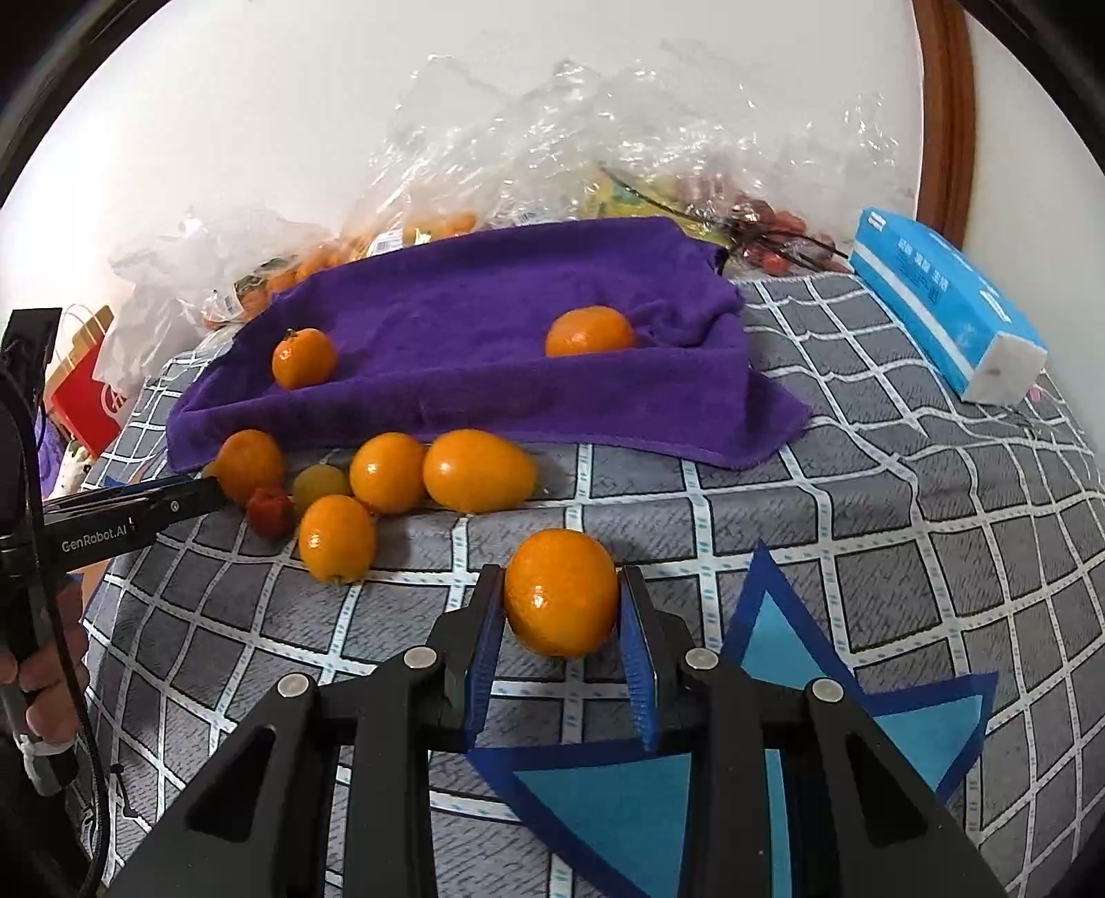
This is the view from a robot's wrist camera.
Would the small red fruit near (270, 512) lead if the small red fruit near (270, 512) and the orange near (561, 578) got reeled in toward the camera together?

no

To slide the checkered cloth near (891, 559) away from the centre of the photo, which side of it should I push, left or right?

left

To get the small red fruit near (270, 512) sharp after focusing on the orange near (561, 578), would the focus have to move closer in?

no

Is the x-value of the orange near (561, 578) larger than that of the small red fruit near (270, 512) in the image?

yes

